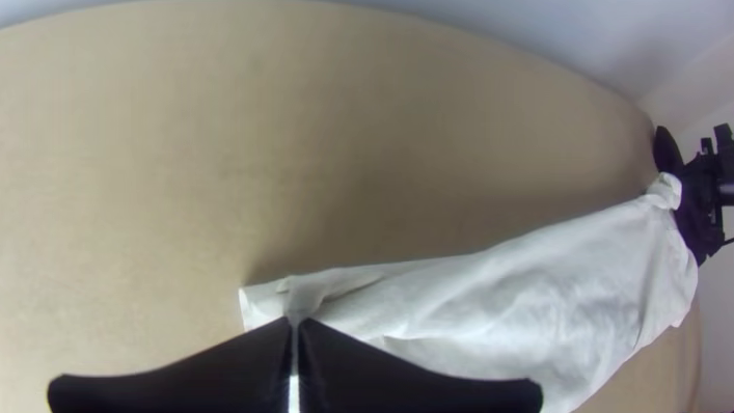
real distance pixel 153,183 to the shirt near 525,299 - 8.6 inches
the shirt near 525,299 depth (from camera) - 8.0 inches
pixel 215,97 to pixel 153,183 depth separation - 1.1 inches
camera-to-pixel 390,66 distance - 9.6 inches
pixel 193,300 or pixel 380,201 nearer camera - Pixel 193,300
